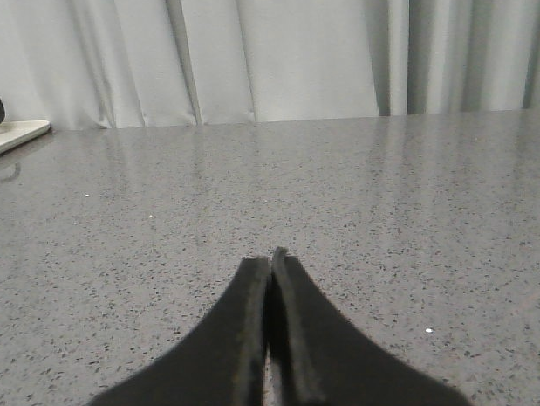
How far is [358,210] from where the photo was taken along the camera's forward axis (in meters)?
0.367

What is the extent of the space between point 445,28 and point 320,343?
2.181 ft

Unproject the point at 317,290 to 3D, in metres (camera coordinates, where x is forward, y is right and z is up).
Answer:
(0.099, 0.011, -0.020)

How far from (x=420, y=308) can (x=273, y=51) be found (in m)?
0.506

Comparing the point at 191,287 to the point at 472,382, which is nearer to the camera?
the point at 472,382

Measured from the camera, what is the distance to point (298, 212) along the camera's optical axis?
1.216 ft

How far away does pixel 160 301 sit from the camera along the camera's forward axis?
269 millimetres

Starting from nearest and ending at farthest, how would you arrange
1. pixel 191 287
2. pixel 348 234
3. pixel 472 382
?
pixel 472 382 < pixel 191 287 < pixel 348 234

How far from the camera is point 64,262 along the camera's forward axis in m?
0.321

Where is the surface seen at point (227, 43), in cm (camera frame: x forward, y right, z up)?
(62.8, -6.3, 23.7)

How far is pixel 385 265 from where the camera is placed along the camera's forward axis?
0.948ft

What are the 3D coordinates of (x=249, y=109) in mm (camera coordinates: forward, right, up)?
(683, -32, 150)

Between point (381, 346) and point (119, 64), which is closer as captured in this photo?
point (381, 346)

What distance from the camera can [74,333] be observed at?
9.77 inches

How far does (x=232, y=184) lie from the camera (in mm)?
443

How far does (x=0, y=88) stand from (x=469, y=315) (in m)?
0.759

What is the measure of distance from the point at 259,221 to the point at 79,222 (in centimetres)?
16.2

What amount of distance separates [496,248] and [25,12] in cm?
69.4

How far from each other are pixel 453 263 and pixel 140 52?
21.49 inches

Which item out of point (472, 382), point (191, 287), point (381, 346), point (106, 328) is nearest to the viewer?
point (472, 382)

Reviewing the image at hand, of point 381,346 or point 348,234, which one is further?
point 348,234

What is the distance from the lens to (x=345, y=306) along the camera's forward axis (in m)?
0.254

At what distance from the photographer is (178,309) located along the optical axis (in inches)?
10.26
